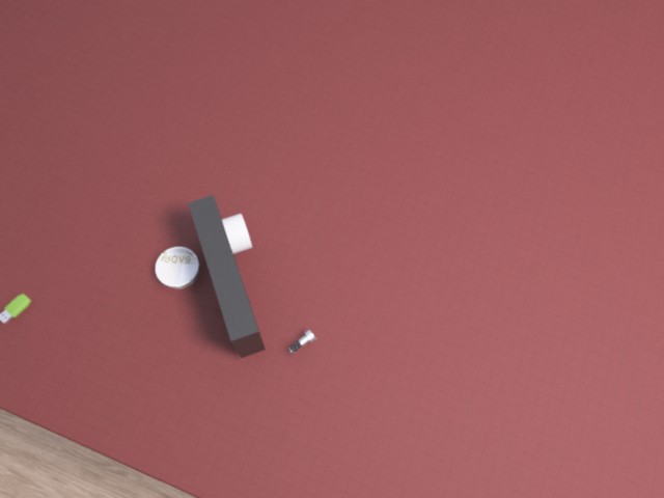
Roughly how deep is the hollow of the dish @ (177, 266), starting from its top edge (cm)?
1.1 centimeters
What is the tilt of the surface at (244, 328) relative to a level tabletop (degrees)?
0°
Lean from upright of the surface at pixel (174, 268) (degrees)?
90°
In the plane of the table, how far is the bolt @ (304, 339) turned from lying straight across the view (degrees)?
39°
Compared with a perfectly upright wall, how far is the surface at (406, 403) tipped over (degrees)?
90°
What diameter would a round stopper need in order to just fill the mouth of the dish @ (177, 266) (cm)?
4.9 centimeters
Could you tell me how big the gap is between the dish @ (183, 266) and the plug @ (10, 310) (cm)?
15.6 centimeters
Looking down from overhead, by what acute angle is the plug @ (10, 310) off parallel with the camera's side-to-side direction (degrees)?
50°
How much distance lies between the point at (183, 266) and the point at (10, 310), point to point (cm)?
21.1 centimeters
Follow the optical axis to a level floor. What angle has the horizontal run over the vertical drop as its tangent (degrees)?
23°
